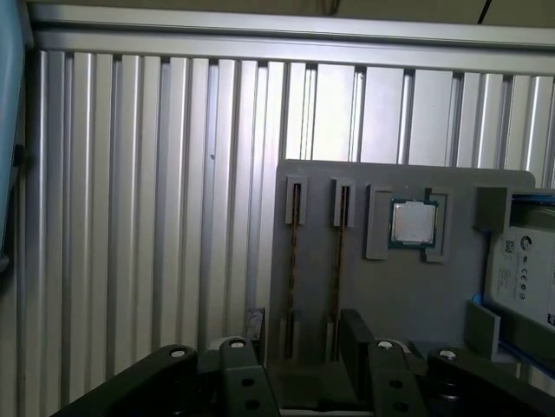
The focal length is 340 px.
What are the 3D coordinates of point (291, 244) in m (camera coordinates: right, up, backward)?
(0.011, -0.026, -0.277)

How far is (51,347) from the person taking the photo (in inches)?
11.53

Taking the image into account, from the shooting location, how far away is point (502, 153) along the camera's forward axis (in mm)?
276

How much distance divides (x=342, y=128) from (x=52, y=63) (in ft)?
0.798

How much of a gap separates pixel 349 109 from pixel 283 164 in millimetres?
69

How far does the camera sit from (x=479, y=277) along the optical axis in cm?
27.5

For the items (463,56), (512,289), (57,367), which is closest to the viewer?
(512,289)

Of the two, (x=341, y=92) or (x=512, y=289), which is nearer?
(x=512, y=289)

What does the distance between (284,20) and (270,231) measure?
169mm

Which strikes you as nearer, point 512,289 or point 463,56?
point 512,289

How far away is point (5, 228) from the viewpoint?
25.9cm

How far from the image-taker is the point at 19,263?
288mm

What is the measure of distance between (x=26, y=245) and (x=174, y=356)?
0.860ft

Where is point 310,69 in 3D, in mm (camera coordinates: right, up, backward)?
(27, 115, -276)

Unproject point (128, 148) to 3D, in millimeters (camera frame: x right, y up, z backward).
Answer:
(-123, 52, -281)

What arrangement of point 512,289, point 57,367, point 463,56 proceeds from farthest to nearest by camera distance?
point 57,367, point 463,56, point 512,289

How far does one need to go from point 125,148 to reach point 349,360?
0.242 metres

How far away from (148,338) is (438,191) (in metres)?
0.265

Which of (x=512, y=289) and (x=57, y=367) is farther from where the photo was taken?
(x=57, y=367)

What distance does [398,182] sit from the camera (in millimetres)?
270

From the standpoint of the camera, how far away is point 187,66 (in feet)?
0.910

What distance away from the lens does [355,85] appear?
276 millimetres

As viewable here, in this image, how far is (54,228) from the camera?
28.6 centimetres
